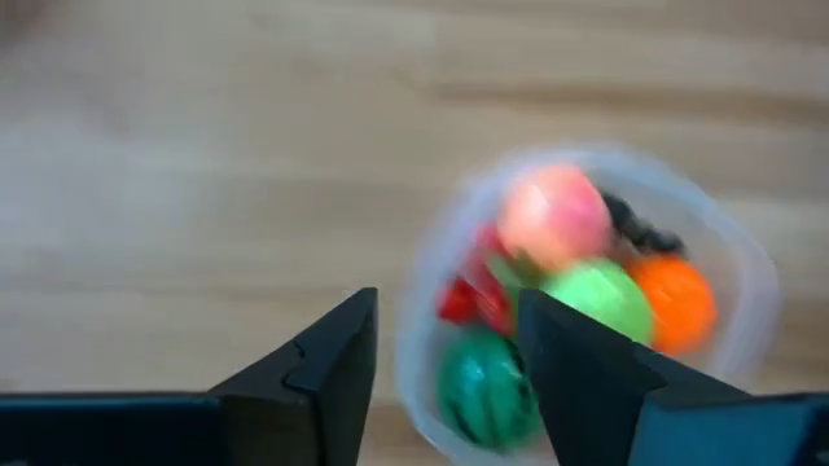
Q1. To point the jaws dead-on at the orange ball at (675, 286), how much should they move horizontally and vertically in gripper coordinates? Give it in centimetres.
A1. 11.2 cm to the right / 3.4 cm down

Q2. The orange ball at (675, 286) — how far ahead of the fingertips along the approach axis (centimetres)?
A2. About 8.2 cm

